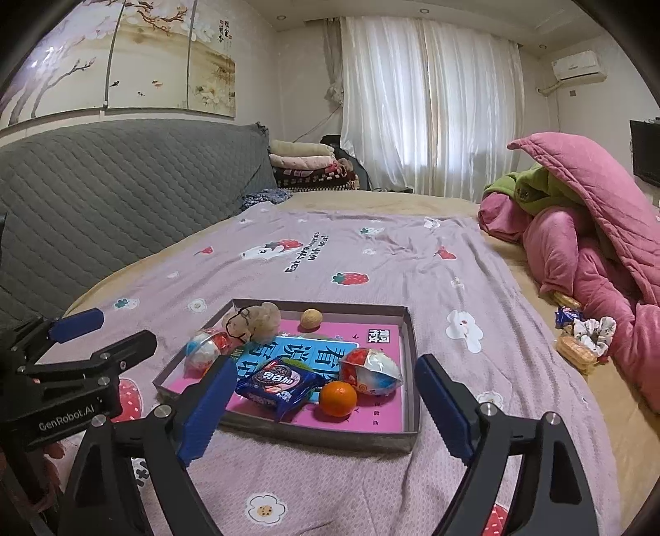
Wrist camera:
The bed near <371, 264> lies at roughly 59.3 cm from the camera.
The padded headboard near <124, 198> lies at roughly 63.2 cm from the camera.
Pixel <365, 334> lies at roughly 36.9 cm from the camera.
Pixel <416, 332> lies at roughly 36.8 cm from the camera.
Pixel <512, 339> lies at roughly 31.6 cm from the camera.
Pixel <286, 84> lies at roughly 219.3 cm from the camera.
